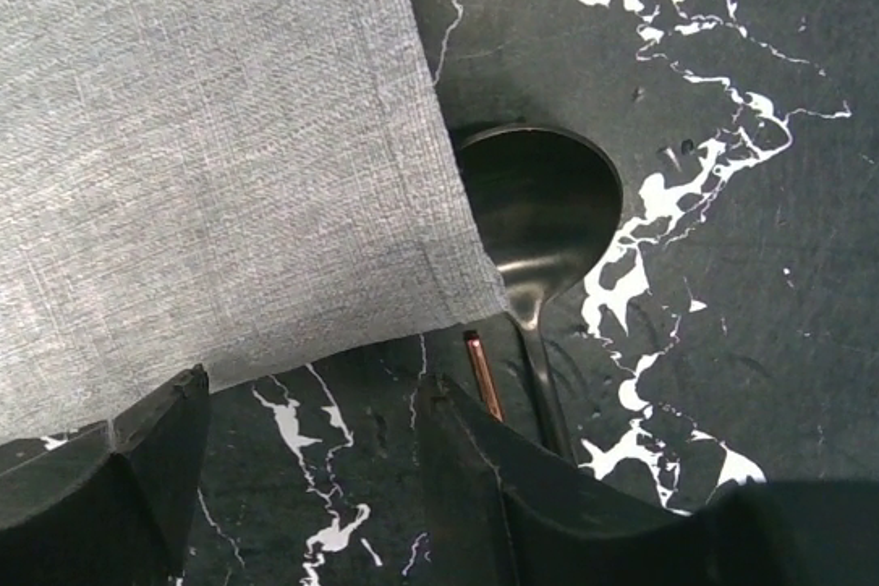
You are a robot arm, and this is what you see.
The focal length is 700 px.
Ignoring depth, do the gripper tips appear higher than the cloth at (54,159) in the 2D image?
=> no
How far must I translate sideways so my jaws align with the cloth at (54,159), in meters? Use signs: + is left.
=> +0.059
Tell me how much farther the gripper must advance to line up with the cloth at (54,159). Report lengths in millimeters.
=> 50
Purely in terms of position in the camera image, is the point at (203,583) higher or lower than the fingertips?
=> lower
